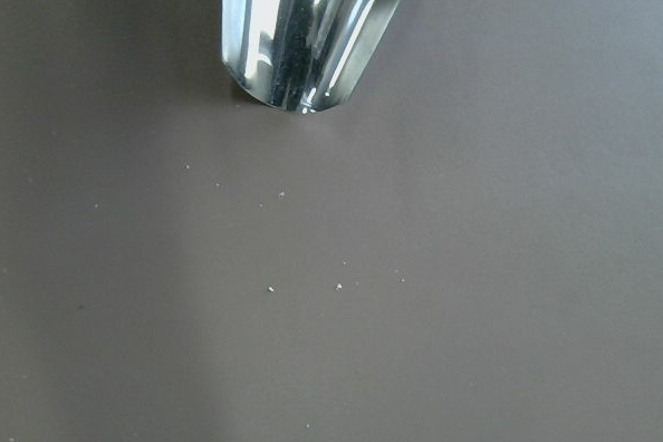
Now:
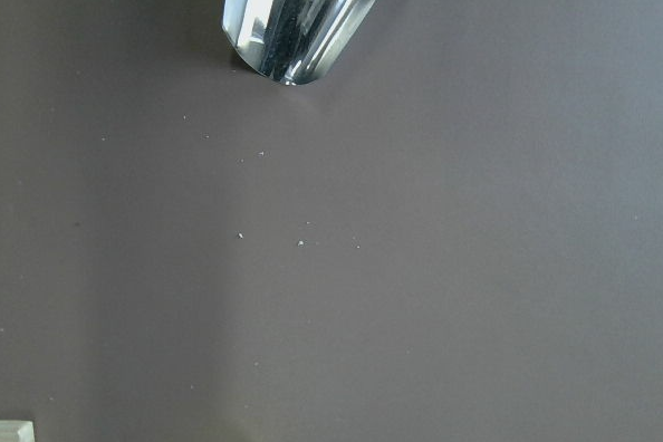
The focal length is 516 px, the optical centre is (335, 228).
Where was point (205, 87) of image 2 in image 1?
[207, 128]
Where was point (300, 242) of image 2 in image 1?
[338, 285]
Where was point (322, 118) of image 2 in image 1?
[344, 145]
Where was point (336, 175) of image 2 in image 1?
[368, 206]
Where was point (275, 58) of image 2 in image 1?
[282, 85]
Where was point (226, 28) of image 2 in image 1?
[225, 59]
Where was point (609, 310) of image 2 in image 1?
out of view
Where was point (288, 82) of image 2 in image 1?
[306, 109]
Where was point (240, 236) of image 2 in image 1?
[270, 289]
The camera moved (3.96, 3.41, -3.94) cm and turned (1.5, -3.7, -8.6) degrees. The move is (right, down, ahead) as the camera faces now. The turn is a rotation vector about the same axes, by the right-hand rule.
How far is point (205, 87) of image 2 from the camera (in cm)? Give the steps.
In image 1: (207, 128)
Lens distortion: small
With the camera's turn undone = (207, 128) rotated by (-1.5, 3.7, 8.6) degrees = (257, 128)
Disparity in x = 257 − 205 = 52 px
Pixels from centre = 257 − 335 = -78 px
Depth = (focal length × move right − pixels from centre × move ahead) / disparity = (516 × 3.96 − (-78) × (-3.94)) / 52 = (2043.36 − 307.32) / 52 = 1736.04 / 52 = 33.4 cm
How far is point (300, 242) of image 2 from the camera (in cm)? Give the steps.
In image 1: (338, 285)
Lens distortion: small
With the camera's turn undone = (338, 285) rotated by (-1.5, 3.7, 8.6) degrees = (362, 301)
Disparity in x = 362 − 300 = 62 px
Pixels from centre = 362 − 335 = 27 px
Depth = (focal length × move right − pixels from centre × move ahead) / disparity = (516 × 3.96 − 27 × (-3.94)) / 62 = (2043.36 − (-106.38)) / 62 = 2149.74 / 62 = 34.7 cm
